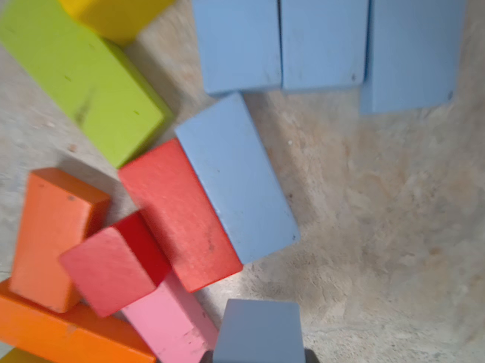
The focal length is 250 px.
The answer for where the blue brick located at <234, 6> is vertically in the image relative to the blue block located at <219, 138> is up.
The blue block located at <219, 138> is placed, relative to the yellow cube located at <114, 8>, to the right in this shot.
If the robot picked up the blue brick located at <234, 6>, it would carry it to the yellow cube located at <114, 8> by moving it to the left in the frame.
